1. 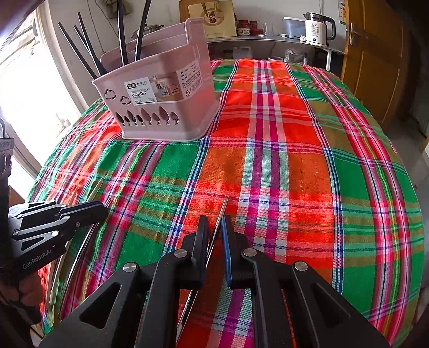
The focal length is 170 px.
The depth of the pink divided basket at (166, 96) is 15 cm.
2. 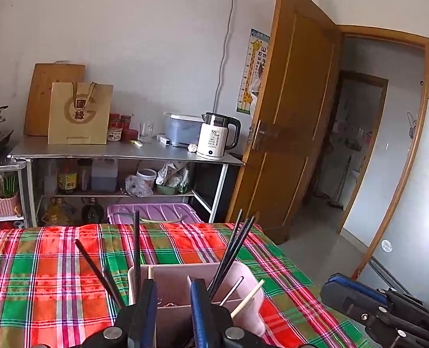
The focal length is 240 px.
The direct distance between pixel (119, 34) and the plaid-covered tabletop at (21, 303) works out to 147 cm.
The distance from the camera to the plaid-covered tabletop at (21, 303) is 25 cm.
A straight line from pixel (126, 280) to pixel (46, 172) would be 110 cm long.
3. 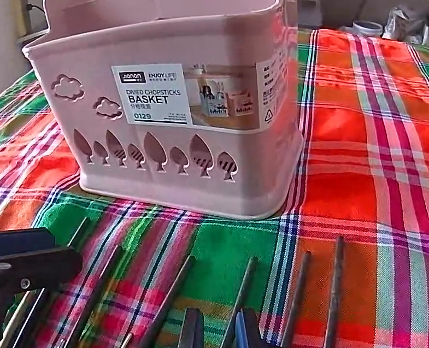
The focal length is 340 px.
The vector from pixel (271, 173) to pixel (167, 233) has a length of 7 cm.
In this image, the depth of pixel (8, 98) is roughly 44 cm.
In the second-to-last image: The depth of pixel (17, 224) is 95 cm.
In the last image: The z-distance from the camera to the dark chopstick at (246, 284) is 15 cm.
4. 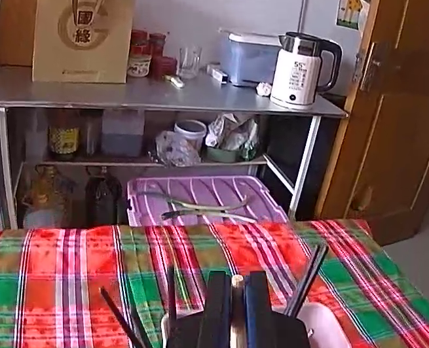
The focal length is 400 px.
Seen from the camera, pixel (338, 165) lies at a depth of 148 cm.
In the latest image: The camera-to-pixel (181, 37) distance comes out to 151 cm.
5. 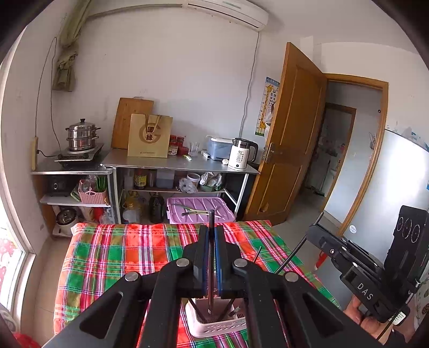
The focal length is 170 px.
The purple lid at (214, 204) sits 150 cm from the camera.
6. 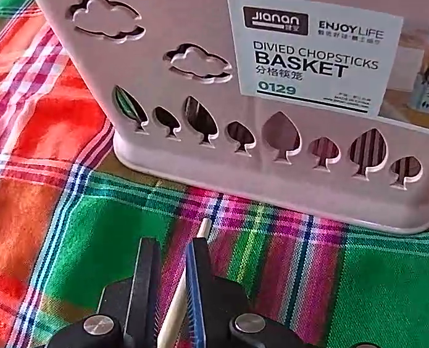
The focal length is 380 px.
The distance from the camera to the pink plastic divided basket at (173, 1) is 8 cm.
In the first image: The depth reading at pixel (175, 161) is 18 cm.
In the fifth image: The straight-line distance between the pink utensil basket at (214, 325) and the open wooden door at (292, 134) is 154 cm.
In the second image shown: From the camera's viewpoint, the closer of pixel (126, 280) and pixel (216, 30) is pixel (126, 280).
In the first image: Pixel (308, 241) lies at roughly 10 cm from the camera.
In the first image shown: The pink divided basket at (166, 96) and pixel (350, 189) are 21 cm apart.
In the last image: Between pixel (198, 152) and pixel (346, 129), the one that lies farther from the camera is pixel (198, 152).
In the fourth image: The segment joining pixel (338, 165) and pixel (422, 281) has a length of 81 cm.
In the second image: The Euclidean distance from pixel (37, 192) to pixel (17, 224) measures 23 cm.
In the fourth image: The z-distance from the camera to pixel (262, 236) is 66 cm.
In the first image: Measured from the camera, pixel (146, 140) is 22 cm away.
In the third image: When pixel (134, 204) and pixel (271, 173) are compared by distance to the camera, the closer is pixel (271, 173).
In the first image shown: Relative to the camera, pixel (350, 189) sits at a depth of 12 cm.
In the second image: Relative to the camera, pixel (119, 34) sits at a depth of 123 cm.
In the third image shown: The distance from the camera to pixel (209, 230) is 18 cm.
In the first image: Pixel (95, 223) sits 13 cm from the camera.
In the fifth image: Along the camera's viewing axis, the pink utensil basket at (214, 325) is 21 cm out.
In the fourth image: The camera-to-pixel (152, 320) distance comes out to 46 cm.
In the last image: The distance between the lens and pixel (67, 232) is 15 cm.
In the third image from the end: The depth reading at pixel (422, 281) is 172 cm.
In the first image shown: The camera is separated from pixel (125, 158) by 19 cm.
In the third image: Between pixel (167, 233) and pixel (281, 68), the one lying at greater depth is pixel (167, 233).
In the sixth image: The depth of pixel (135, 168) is 16 cm.
